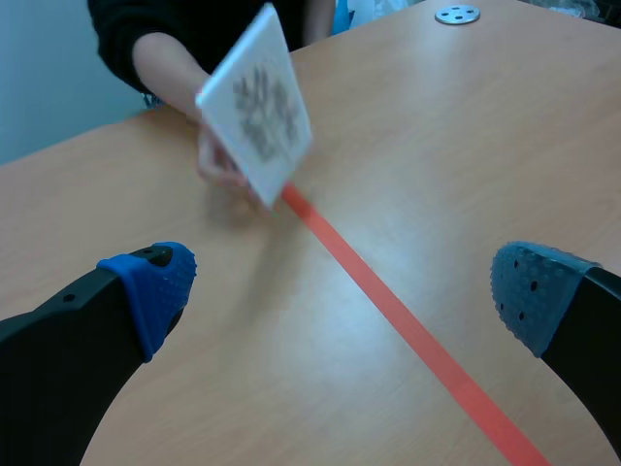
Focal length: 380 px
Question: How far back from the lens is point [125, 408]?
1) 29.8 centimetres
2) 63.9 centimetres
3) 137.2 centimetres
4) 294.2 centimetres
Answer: 1

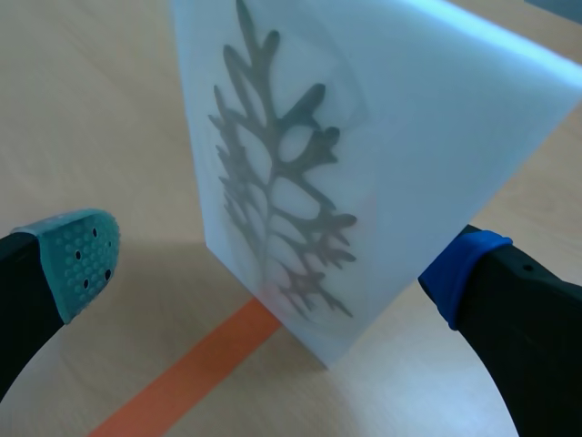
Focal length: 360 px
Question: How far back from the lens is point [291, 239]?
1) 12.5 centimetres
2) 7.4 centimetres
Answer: 1

